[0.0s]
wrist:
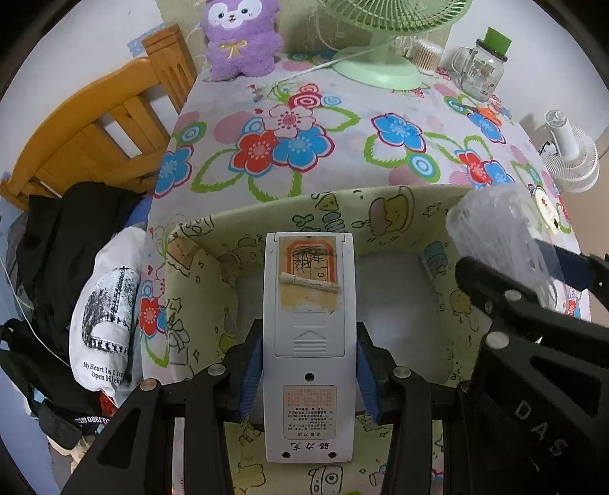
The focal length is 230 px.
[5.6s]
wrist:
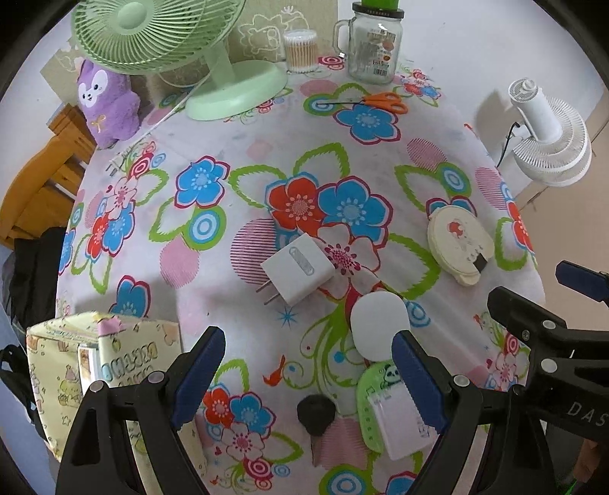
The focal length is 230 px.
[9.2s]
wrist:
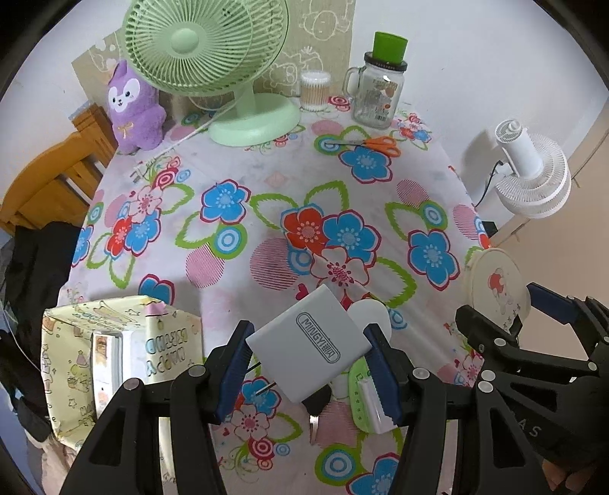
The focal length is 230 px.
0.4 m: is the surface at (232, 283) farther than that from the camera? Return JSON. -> {"estimate": false}
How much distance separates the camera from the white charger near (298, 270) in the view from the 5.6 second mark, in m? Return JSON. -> {"estimate_m": 0.178}
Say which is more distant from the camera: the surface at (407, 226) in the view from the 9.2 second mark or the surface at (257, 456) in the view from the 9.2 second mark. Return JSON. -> {"estimate": "surface at (407, 226) in the view from the 9.2 second mark"}
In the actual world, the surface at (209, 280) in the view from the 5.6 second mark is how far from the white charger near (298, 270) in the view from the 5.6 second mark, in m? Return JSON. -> {"estimate_m": 0.089}
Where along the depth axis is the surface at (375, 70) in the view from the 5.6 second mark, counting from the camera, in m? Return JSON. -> {"estimate_m": 0.246}
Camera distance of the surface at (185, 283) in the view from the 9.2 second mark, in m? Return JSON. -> {"estimate_m": 0.256}
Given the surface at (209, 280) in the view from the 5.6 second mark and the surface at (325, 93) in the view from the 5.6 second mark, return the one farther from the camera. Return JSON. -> {"estimate": "surface at (325, 93) in the view from the 5.6 second mark"}
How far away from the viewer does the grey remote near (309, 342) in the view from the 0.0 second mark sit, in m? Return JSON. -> {"estimate_m": 0.102}
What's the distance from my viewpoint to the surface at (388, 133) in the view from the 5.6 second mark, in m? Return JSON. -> {"estimate_m": 0.243}
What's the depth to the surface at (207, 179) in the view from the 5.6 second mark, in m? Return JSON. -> {"estimate_m": 0.241}
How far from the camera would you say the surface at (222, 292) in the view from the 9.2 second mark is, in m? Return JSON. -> {"estimate_m": 0.252}
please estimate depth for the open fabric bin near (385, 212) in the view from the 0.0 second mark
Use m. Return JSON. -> {"estimate_m": 0.133}
